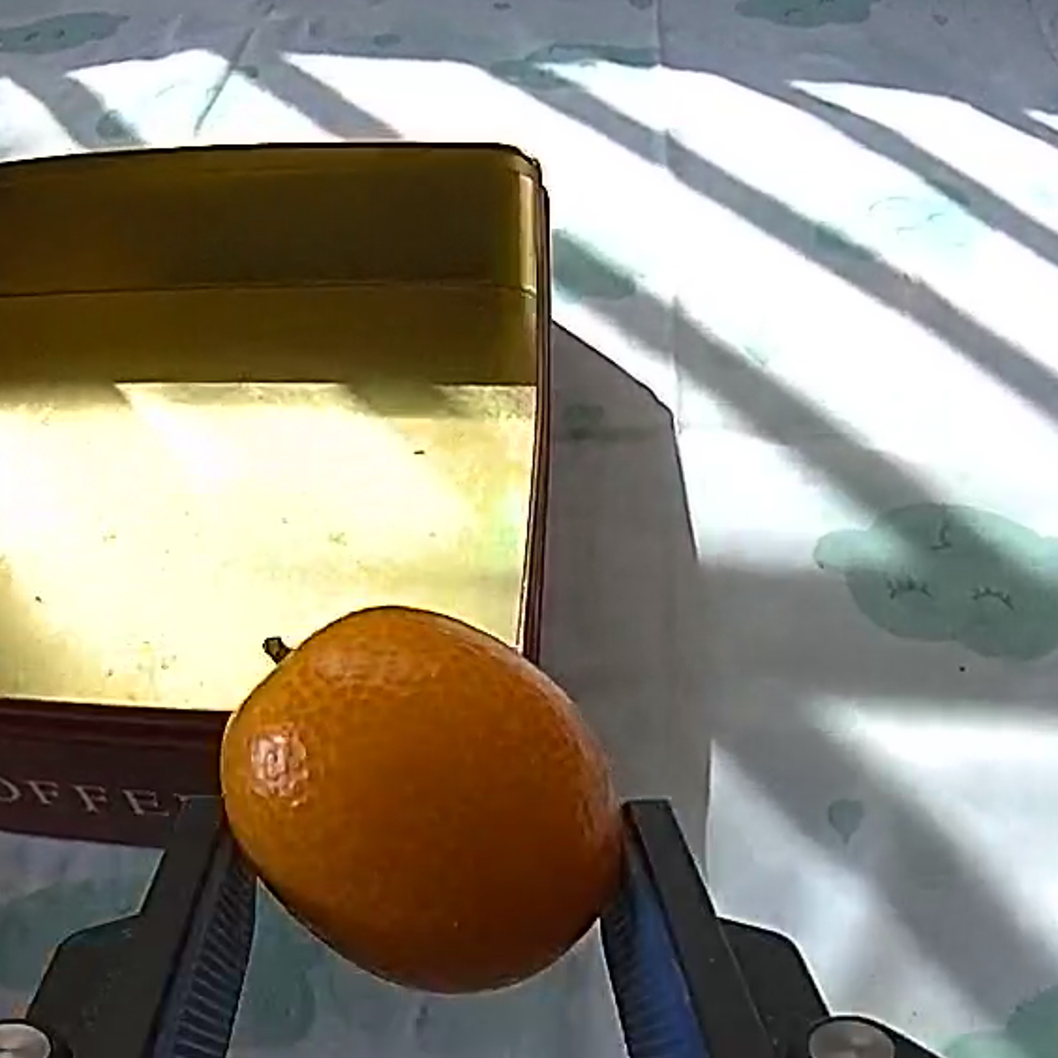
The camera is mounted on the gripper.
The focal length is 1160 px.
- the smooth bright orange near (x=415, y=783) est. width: 4 cm
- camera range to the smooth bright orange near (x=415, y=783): 10 cm
